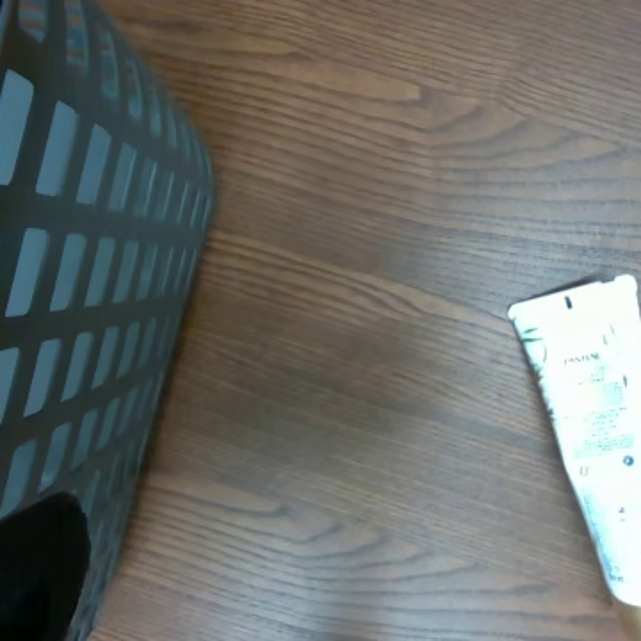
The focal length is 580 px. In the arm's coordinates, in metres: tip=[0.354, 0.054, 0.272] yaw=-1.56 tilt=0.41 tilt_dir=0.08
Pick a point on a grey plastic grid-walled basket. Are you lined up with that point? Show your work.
Grey plastic grid-walled basket: pixel (50, 255)
Where the gripper would land: (391, 356)
Error right in the picture ≈ -0.102 m
Error up in the picture ≈ 0.049 m
Picture right, in the arm's axes = (cos(yaw), sin(yaw)) = (cos(-1.56), sin(-1.56)) = (0.011, -1.000)
Picture up, in the arm's axes = (-sin(yaw), cos(yaw)) = (1.000, 0.011)
Move = error right × picture right + error up × picture up = -0.102 × (0.011, -1.000) + 0.049 × (1.000, 0.011) = (0.048, 0.103) m
Target = tip + move = (0.354, 0.054) + (0.048, 0.103) = (0.402, 0.157) m
Length of the move = √(0.048² + 0.103²) = 0.114 m
Lined up (within 0.02 m)? 0.114 ≥ 0.02, so no
